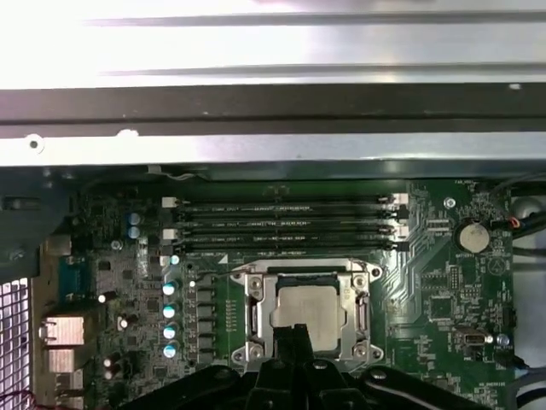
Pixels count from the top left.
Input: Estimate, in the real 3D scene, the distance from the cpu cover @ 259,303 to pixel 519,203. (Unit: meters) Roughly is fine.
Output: roughly 0.20 m
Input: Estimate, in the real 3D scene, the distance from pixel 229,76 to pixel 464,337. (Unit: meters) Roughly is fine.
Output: roughly 0.25 m
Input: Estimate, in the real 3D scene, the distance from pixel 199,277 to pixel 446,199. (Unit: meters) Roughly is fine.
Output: roughly 0.17 m
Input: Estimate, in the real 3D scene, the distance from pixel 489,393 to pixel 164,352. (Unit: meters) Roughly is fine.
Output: roughly 0.22 m
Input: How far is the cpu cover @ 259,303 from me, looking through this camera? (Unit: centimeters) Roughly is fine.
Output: Estimated at 22 cm.
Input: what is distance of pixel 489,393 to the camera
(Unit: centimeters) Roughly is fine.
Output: It's about 23 cm away.
